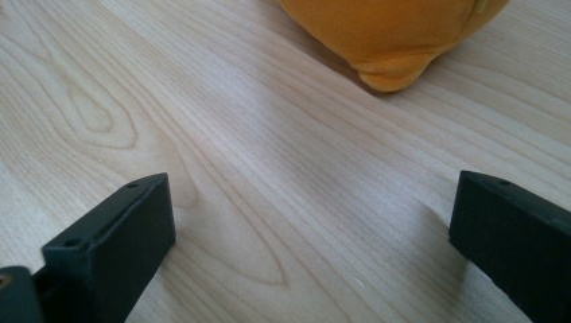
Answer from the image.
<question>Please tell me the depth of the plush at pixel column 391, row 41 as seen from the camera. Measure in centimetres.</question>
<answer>Its depth is about 10.0 cm.</answer>
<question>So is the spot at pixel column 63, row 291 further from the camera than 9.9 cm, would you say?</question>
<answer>no</answer>
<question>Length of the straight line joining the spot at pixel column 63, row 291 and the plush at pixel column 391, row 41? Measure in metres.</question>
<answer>I'd say 0.111 m.</answer>
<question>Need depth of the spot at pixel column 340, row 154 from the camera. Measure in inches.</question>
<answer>I'd say 4.4 in.</answer>
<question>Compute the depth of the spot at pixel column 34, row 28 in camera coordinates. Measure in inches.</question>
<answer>It's about 5.6 in away.</answer>
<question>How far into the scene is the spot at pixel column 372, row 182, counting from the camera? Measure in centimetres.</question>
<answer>10.7 cm or so.</answer>
